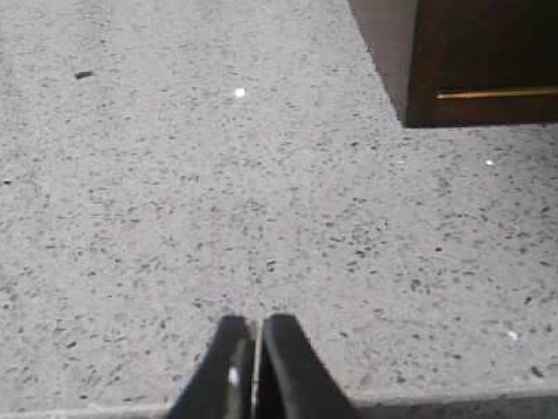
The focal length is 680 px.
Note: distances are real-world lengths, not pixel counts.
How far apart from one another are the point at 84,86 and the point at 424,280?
18.1cm

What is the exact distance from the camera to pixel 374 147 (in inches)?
10.15

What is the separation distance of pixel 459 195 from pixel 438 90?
0.04m

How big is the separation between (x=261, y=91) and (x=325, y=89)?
0.091 feet

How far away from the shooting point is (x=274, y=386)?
91 millimetres

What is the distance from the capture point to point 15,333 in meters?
0.19

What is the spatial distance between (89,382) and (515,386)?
10.7cm

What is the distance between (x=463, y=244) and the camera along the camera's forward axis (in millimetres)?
215

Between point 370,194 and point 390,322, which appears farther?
point 370,194

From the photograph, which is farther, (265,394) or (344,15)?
(344,15)

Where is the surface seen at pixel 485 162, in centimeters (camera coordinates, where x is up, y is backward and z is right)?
(1.7, -24.8, 7.4)

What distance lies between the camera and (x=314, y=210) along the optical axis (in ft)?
0.75

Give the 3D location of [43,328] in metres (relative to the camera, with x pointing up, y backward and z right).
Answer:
(-0.033, -0.190, -0.065)

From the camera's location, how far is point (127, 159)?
25.5 centimetres

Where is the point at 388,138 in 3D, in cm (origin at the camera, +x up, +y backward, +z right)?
(2.7, -26.2, 4.2)

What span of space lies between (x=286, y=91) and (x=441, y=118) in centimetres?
7.0

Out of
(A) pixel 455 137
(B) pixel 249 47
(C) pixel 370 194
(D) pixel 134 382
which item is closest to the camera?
(D) pixel 134 382

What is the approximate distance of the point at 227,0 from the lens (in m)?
0.38

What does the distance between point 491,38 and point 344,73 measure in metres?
0.08

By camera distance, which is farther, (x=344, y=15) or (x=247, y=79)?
(x=344, y=15)

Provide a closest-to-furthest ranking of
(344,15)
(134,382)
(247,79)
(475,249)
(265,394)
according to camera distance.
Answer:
(265,394) → (134,382) → (475,249) → (247,79) → (344,15)

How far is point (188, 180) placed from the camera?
0.24 metres

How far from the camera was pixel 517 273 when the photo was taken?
205 mm
